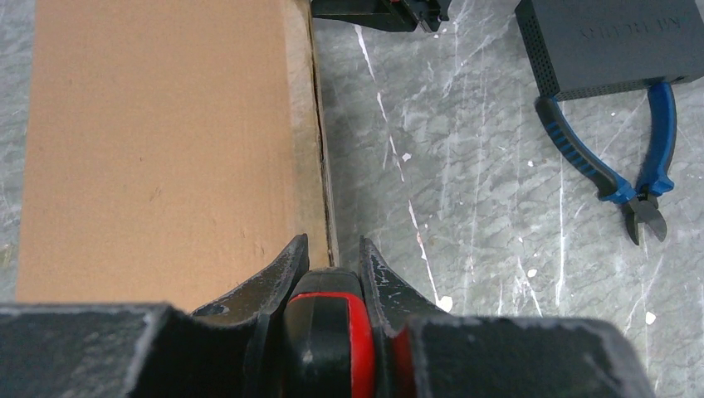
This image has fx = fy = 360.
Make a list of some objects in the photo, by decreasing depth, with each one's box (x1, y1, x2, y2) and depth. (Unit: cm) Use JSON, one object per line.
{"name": "blue cutting pliers", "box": [535, 83, 677, 245], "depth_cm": 29.7}
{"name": "brown cardboard box", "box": [17, 0, 336, 310], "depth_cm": 23.7}

